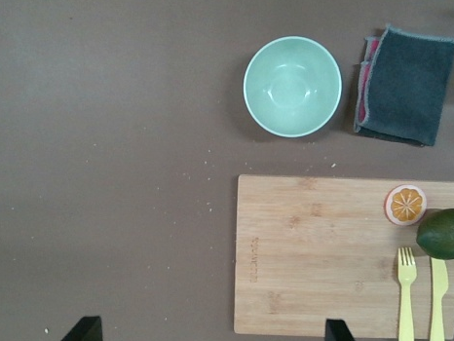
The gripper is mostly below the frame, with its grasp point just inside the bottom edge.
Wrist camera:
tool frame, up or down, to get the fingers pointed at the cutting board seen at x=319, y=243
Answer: down
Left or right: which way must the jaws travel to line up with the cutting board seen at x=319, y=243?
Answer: right
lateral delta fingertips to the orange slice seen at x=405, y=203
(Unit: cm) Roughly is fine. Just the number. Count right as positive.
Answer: 24
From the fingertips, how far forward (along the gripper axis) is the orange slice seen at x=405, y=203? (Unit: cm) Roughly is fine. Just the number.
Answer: 35
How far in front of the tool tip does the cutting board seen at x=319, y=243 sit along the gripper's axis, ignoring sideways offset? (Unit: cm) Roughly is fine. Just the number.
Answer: 37
